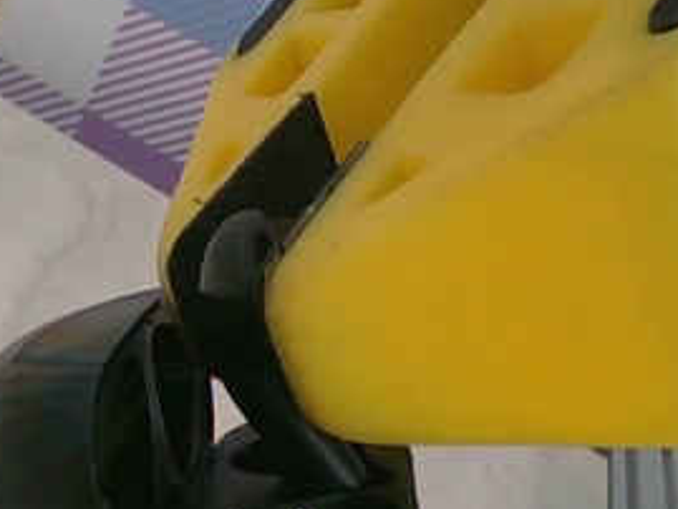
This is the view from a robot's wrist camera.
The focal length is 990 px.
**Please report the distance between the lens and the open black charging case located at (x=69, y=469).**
Around 0.066 metres.

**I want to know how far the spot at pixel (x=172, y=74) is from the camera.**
Around 0.706 metres.

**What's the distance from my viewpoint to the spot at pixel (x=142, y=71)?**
Around 0.710 metres.

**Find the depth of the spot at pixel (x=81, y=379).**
Around 0.071 metres.

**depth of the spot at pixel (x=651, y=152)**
Around 0.066 metres.

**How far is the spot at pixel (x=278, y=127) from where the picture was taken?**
Around 0.093 metres.

